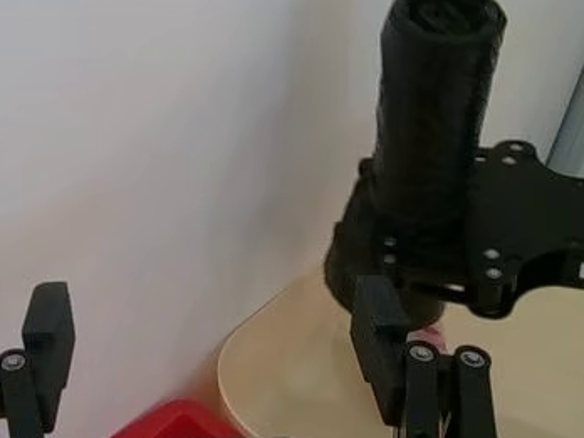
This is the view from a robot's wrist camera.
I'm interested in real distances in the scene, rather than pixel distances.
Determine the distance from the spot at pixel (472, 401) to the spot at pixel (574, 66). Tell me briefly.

Roughly 76.3 centimeters.

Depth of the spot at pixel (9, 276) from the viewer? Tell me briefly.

22.3 centimeters, roughly.

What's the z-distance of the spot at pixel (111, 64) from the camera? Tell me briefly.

About 23.4 centimeters from the camera.

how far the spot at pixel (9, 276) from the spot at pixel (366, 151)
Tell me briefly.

Straight line: 27.0 centimeters.

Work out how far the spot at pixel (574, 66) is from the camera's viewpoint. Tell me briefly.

Looks like 82.4 centimeters.

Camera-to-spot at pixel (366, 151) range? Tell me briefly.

44.0 centimeters, roughly.

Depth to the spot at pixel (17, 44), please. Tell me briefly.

The depth is 19.9 centimeters.

